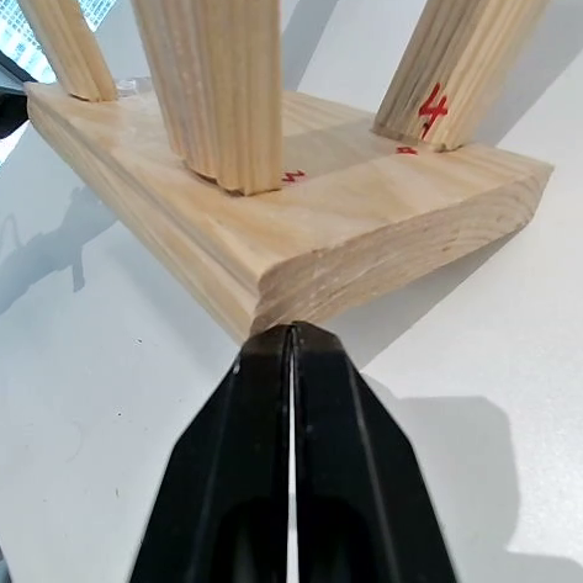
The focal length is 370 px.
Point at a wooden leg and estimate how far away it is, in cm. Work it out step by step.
Location: (466, 43)
Edges: (413, 34), (502, 82)
Size in the image = sqrt((502 - 413)^2 + (82 - 34)^2) = 101 px
Physical size ≈ 3.9 cm
Distance from the camera = focal length * physical size / size in the image = 370 * 3.9 / 101 = 14.3 cm
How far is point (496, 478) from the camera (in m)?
0.137
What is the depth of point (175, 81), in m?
0.102
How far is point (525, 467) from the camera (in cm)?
13.4
